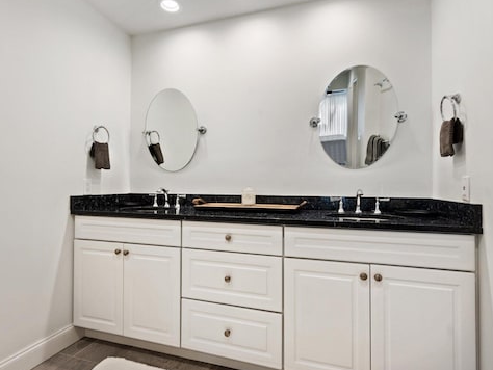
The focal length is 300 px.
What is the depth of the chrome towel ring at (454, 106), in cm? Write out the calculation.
Opposite edges: (448, 94), (448, 120)
Physical size ≈ 13.5 cm
Size in the image = 120 - 94 = 26 px
Distance from the camera = focal length × physical size / size in the image = 300 × 13.5 / 26 = 155.8 cm
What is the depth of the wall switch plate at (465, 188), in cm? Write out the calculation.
Opposite edges: (465, 175), (465, 201)
Physical size ≈ 13.1 cm
Size in the image = 201 - 175 = 26 px
Distance from the camera = focal length × physical size / size in the image = 300 × 13.1 / 26 = 151.2 cm
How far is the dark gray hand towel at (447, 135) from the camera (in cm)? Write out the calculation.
Opposite edges: (446, 120), (447, 157)
Physical size ≈ 19.2 cm
Size in the image = √((447 - 446)² + (157 - 120)²) = 37 px
Distance from the camera = focal length × physical size / size in the image = 300 × 19.2 / 37 = 155.7 cm
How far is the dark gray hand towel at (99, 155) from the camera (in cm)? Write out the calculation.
Opposite edges: (99, 142), (99, 170)
Physical size ≈ 20.8 cm
Size in the image = 170 - 142 = 28 px
Distance from the camera = focal length × physical size / size in the image = 300 × 20.8 / 28 = 222.9 cm
